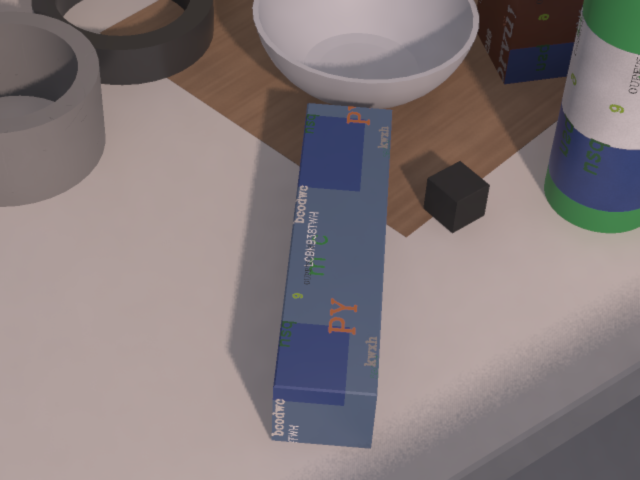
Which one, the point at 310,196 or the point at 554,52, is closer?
the point at 310,196

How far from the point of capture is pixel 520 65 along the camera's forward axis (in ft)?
2.48

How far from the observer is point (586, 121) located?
2.120 ft

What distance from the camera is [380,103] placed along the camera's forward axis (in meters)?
0.71

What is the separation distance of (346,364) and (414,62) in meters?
0.25

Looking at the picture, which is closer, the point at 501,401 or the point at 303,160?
the point at 501,401

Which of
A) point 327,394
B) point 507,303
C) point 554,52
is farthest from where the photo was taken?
point 554,52

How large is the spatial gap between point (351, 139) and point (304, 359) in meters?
0.14

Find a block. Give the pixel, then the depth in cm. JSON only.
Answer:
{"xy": [456, 196], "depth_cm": 66.7}

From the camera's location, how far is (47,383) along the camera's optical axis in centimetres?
60.5

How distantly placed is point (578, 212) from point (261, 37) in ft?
0.61

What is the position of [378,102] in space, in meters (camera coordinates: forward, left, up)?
(0.710, -0.030, 0.071)

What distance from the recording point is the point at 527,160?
0.72 meters

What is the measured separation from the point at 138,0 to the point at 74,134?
16.1 centimetres

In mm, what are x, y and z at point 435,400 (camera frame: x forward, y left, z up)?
(607, -51, -71)

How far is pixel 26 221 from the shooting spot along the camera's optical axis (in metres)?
0.67

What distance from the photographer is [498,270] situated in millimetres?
665

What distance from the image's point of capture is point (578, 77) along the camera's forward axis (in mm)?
640
